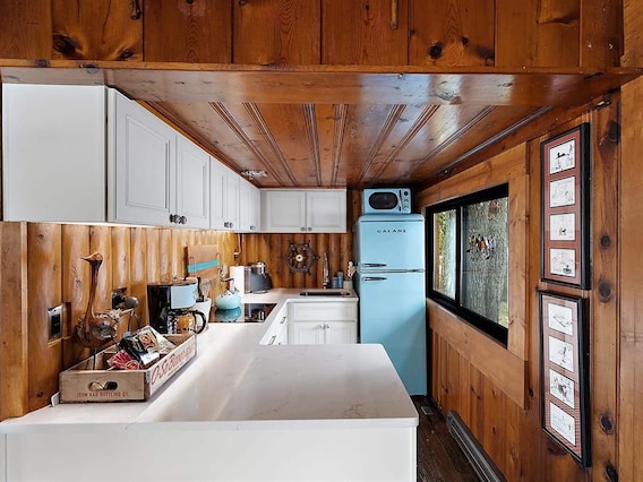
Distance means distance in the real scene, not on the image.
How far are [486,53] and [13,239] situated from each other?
5.42 feet

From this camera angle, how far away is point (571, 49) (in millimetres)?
1018

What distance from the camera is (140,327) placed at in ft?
6.18

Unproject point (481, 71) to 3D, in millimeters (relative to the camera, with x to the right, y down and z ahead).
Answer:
(486, -512, 999)

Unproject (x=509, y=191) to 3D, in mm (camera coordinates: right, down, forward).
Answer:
(1015, -264, 1768)

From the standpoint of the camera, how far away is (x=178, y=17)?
1.05 meters

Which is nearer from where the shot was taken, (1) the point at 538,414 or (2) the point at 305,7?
(2) the point at 305,7

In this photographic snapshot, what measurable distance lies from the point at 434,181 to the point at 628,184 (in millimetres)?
2093

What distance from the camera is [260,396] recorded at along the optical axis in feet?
4.32

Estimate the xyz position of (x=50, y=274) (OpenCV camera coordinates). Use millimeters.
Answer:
(-983, 121, 1267)

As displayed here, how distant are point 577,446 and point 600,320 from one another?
19.7 inches

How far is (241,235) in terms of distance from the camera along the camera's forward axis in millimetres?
3857

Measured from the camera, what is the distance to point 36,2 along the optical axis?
1.05 meters

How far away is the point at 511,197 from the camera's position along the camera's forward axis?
175 cm

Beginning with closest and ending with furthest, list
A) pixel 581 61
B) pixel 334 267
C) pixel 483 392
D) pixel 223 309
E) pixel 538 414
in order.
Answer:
pixel 581 61, pixel 538 414, pixel 483 392, pixel 223 309, pixel 334 267

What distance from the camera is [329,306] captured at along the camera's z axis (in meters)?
3.39

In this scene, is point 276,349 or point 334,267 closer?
point 276,349

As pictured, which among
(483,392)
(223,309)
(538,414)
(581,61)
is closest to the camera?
(581,61)

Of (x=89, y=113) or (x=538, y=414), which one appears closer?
(x=89, y=113)

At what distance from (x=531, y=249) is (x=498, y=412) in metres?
1.04

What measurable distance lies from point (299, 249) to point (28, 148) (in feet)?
9.67

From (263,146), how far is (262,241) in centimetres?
206

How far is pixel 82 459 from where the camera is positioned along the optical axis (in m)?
1.18
